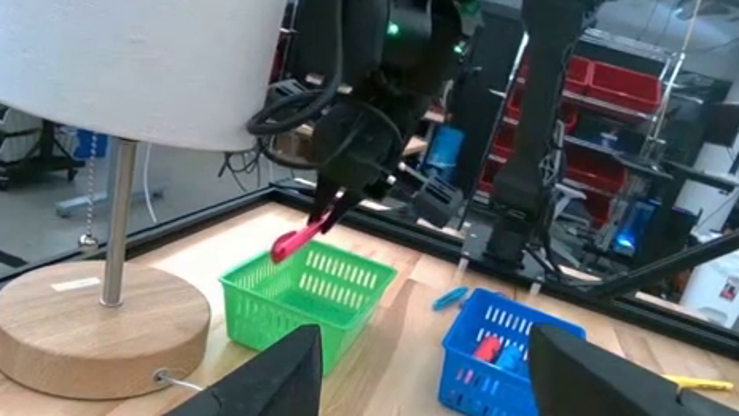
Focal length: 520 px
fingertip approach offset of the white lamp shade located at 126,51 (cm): 18.5
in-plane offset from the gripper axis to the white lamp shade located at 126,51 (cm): 14.2 left / 6.7 up
